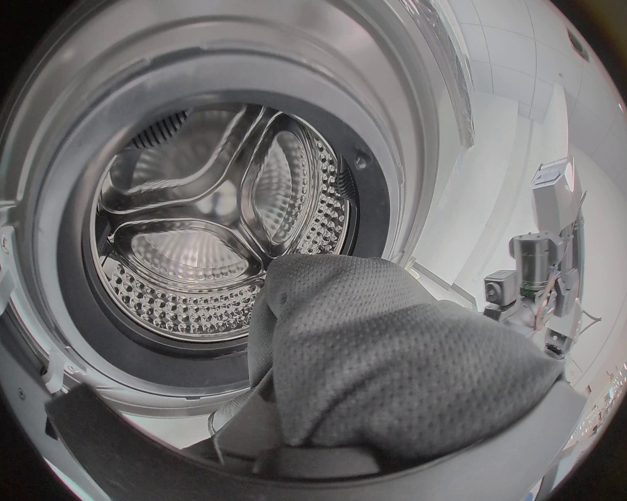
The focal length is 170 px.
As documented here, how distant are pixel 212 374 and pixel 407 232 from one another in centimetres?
31.8

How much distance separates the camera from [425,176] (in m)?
0.160

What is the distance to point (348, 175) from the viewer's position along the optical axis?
0.564ft

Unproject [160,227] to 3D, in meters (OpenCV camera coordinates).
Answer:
(-0.306, -0.045, 0.267)

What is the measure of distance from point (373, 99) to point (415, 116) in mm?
56

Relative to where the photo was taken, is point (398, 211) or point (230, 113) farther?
point (230, 113)

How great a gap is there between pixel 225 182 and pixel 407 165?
1.001 feet

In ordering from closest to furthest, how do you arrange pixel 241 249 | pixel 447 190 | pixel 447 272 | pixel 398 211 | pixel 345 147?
pixel 345 147
pixel 398 211
pixel 447 190
pixel 241 249
pixel 447 272

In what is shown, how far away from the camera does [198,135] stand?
23.2 cm

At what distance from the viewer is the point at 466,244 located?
1631mm

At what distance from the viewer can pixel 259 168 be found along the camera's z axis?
1.069ft

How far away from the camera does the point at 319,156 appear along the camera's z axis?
37.4cm

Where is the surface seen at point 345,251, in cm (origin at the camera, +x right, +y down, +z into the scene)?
(4.9, 0.3, 25.9)

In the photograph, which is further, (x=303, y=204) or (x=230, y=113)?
(x=303, y=204)

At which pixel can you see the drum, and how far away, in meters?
(195, 221), 0.302 meters

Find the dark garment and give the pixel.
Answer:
(392, 352)

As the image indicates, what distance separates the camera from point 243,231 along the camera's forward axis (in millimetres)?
378

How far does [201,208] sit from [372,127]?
332 mm

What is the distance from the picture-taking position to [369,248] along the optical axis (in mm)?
208
